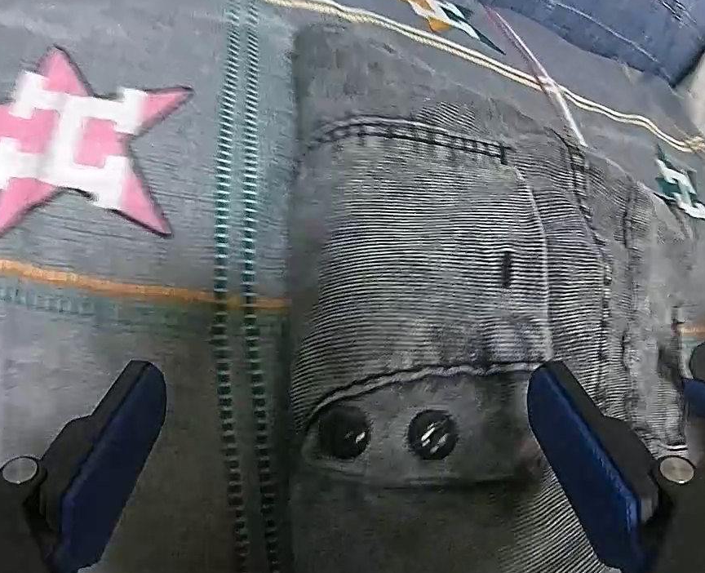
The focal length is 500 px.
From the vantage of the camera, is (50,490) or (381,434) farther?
(381,434)

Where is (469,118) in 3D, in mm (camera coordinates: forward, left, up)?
(175, -44, 61)

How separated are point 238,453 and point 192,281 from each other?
5.8cm

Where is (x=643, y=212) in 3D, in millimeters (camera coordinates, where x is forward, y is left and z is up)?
(202, -134, 30)

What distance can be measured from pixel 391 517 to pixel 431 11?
33.6cm

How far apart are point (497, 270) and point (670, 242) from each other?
13.3 centimetres

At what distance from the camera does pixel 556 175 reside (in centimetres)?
17.7

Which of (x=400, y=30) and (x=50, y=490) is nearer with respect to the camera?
(x=50, y=490)

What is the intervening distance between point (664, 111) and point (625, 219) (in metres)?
0.370

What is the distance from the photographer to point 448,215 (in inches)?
6.00

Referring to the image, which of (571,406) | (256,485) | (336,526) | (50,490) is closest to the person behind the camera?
(50,490)

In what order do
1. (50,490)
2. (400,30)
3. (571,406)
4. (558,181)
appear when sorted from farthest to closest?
(400,30), (558,181), (571,406), (50,490)

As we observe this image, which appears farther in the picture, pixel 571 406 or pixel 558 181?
pixel 558 181

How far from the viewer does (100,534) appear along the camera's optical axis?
0.074 metres

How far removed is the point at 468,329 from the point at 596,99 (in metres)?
0.326

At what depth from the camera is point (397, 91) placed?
172 mm

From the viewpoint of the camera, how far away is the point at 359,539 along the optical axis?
0.118 m

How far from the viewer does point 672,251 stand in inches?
8.51

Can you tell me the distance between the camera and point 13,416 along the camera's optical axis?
0.117 m

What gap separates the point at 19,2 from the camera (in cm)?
17.2

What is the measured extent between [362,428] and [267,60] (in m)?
0.176

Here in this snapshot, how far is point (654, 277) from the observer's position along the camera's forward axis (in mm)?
204

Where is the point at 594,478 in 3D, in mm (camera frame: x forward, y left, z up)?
(79, -43, -36)
